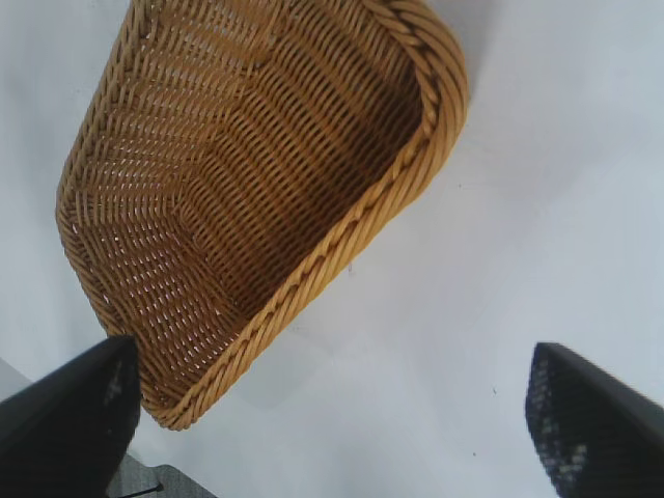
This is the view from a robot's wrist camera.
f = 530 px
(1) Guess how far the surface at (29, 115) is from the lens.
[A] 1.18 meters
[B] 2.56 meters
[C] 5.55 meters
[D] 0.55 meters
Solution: [D]
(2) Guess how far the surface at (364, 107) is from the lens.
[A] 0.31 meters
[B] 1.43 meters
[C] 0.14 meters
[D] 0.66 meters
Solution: [A]
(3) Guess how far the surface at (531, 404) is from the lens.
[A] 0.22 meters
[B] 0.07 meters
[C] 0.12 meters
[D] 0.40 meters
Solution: [C]
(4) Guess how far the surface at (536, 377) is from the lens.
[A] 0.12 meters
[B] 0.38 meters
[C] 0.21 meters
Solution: [A]
